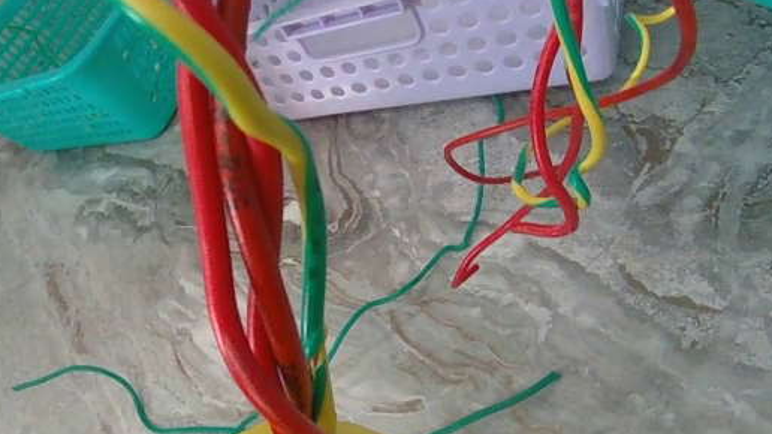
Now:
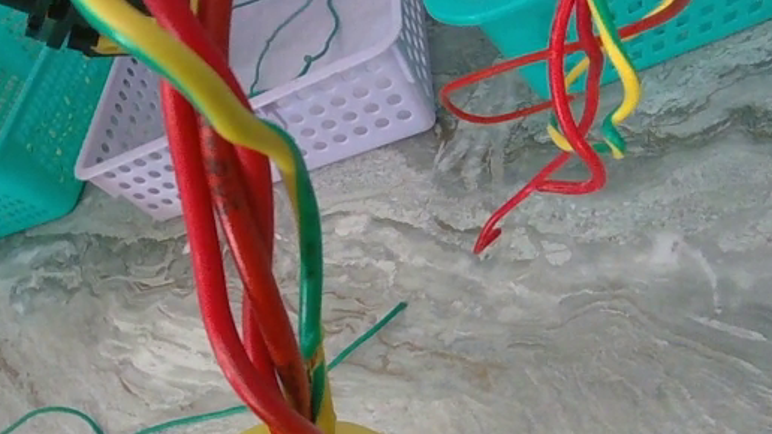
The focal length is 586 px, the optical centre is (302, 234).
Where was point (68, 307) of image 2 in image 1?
[133, 247]
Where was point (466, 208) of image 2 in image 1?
[671, 266]
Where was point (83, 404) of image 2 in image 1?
[128, 368]
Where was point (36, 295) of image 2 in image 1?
[103, 222]
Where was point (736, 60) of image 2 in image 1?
out of view
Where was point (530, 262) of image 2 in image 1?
[766, 374]
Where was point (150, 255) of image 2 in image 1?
hidden
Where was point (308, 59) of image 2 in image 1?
hidden
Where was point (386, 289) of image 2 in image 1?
[534, 345]
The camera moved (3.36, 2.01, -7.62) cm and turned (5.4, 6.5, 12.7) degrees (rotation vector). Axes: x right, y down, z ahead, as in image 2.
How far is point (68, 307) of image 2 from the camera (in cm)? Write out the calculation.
In image 1: (133, 247)
Lens distortion: small
Corrected for the turn = (133, 247) rotated by (-5.4, -6.5, -12.7) degrees = (70, 350)
Disparity in y = 350 - 307 = 43 px
Pixels from centre = 350 - 234 = 116 px
Depth = (focal length × move down - pixels from centre × move ahead) / disparity = (586 × 2.01 - 116 × (-7.62)) / 43 = (1177.86 - (-883.92)) / 43 = 2061.78 / 43 = 47.9 cm
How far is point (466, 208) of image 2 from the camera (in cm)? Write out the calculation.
In image 1: (671, 266)
Lens distortion: small
Corrected for the turn = (671, 266) rotated by (-5.4, -6.5, -12.7) degrees = (589, 247)
Disparity in x = 589 - 466 = 123 px
Pixels from centre = 589 - 302 = 287 px
Depth = (focal length × move right - pixels from centre × move ahead) / disparity = (586 × 3.36 - 287 × (-7.62)) / 123 = (1968.96 - (-2186.94)) / 123 = 4155.9 / 123 = 33.8 cm
